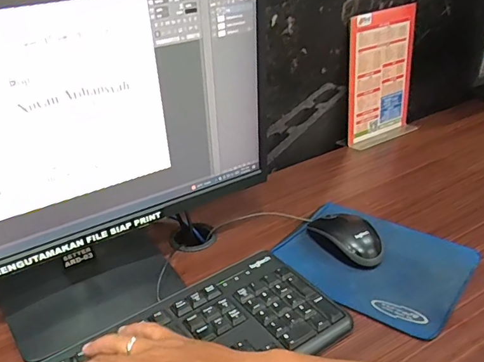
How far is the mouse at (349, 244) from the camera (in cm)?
55.1
